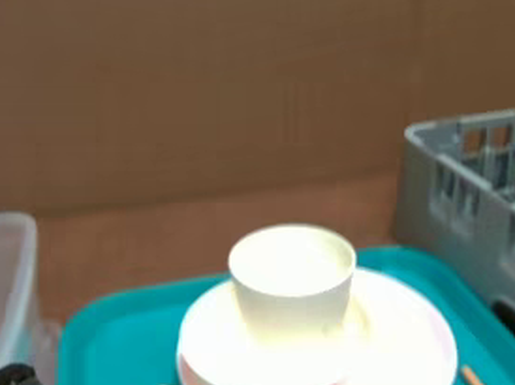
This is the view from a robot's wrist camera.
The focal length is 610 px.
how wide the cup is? Looks like 6.6 cm.
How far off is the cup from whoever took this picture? Roughly 37.8 cm.
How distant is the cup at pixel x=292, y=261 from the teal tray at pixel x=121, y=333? The distance is about 16.0 cm.
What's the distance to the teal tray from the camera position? 44.7 cm, roughly.
